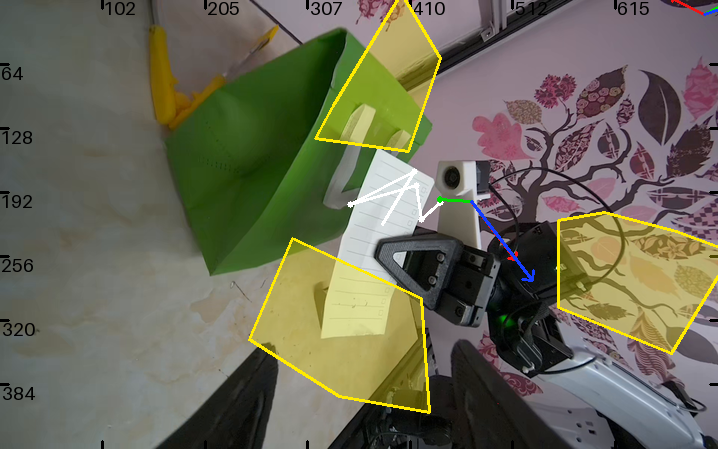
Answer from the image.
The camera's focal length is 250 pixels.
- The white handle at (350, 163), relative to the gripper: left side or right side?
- Left
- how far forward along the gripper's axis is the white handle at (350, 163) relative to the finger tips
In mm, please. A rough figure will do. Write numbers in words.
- One hundred ninety-one millimetres
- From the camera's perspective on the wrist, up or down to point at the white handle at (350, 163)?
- Up
